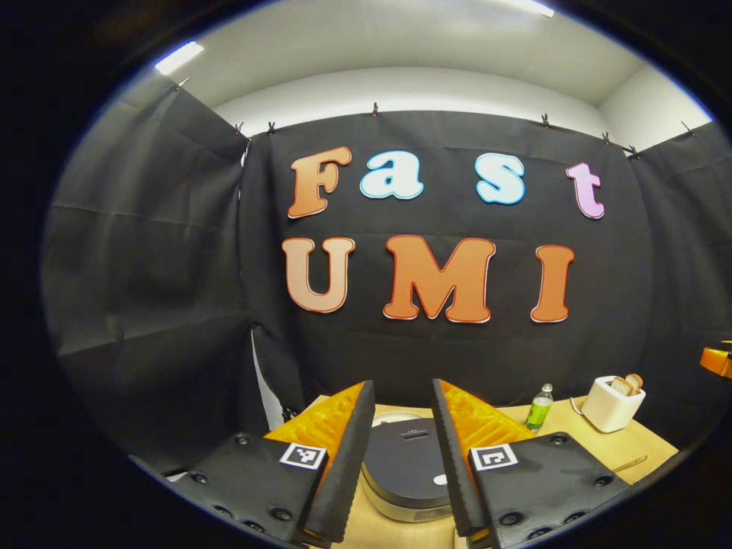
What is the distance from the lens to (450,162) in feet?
2.627

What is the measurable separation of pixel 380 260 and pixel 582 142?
3.767ft

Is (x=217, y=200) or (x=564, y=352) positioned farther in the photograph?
(x=217, y=200)

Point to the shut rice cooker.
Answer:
[405, 464]

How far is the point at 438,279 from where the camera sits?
0.802 m

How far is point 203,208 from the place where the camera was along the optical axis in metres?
0.807

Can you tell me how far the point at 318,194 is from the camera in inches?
37.16

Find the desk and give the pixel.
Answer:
(598,450)

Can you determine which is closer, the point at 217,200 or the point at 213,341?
the point at 213,341

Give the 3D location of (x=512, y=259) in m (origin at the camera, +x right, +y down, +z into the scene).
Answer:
(0.505, -0.061, 0.733)

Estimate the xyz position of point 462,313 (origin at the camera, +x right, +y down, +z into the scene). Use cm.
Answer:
(32.9, 15.2, 78.0)

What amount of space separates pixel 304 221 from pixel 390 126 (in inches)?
23.55

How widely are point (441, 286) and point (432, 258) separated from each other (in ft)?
0.367

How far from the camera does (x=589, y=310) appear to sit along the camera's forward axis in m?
0.632

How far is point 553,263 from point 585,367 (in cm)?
54.1

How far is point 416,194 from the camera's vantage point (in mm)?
838

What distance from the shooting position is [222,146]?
2.785ft

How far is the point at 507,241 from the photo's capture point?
73.9 cm

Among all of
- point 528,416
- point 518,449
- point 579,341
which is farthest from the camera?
point 579,341
